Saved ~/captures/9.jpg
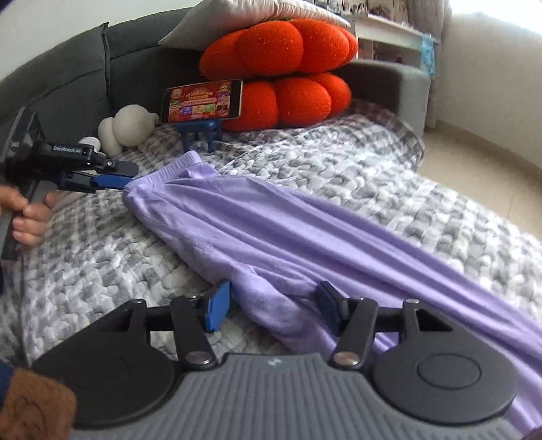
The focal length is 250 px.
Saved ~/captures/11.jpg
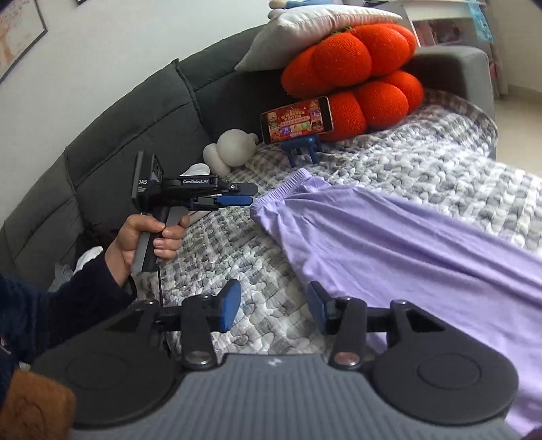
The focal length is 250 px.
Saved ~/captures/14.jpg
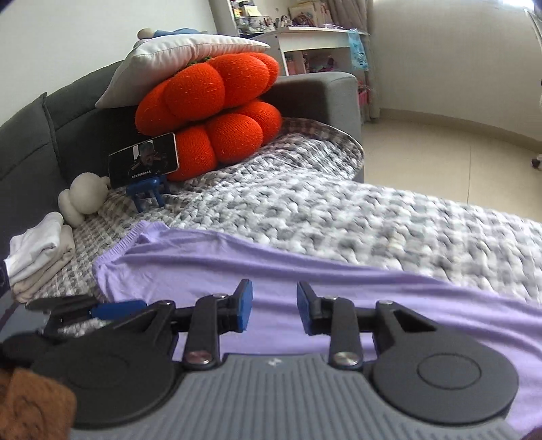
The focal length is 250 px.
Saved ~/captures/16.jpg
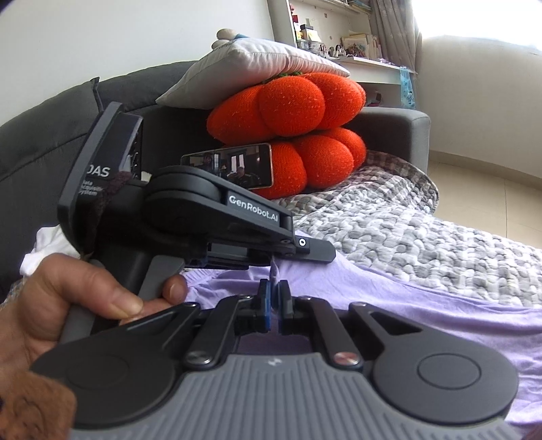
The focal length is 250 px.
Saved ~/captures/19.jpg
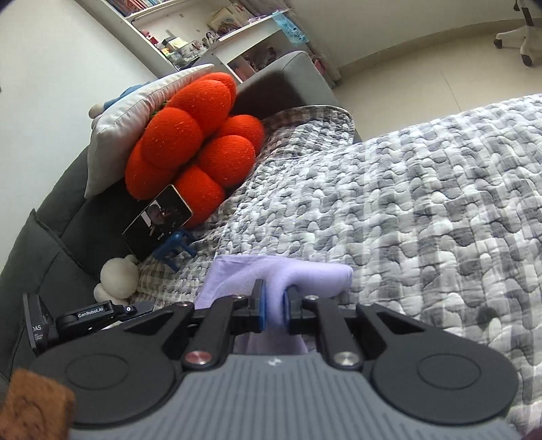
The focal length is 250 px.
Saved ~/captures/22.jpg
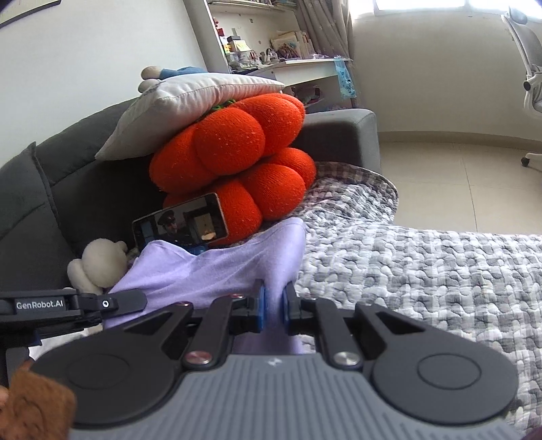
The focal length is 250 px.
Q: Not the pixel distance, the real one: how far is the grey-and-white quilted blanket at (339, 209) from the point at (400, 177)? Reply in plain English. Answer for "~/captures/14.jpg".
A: Around 974 millimeters, point to point.
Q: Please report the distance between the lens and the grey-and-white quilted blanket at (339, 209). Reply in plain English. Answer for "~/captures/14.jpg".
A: Maybe 298 millimeters.
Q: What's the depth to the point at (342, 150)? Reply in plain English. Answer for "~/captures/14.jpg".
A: 557 millimeters, roughly.
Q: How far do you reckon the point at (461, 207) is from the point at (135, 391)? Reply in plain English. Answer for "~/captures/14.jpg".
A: roughly 354 millimeters
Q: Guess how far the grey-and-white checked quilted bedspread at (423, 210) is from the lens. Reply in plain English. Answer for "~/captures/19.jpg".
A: It's 198 millimeters away.
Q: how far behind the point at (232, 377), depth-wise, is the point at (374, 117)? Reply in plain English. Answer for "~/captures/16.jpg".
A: My estimate is 494 millimeters.
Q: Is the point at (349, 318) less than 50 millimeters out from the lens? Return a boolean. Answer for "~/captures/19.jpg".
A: false
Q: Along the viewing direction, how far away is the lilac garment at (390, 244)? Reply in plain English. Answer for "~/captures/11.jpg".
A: Somewhere near 242 millimeters.
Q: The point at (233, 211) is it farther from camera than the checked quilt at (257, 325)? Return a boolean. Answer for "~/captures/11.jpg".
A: true
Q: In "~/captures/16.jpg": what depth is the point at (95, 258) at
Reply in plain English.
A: The point at (95, 258) sits about 120 millimeters away.
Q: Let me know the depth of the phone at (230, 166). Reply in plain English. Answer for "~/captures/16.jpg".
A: Maybe 413 millimeters.
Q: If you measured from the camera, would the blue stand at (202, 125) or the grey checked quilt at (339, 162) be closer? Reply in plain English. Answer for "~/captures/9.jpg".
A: That's the grey checked quilt.
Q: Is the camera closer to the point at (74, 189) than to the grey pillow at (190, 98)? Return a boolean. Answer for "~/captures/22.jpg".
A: false
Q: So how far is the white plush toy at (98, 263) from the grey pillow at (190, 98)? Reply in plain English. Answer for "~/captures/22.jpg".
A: I'd say 376 millimeters.
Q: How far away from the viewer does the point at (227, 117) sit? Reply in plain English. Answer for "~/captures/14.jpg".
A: It's about 494 millimeters away.
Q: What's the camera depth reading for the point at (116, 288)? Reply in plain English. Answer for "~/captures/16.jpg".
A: Depth: 106 millimeters.
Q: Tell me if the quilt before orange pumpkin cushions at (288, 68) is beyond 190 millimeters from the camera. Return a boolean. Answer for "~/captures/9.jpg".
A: true
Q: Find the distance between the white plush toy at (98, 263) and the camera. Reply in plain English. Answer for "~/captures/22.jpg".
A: Close to 429 millimeters.
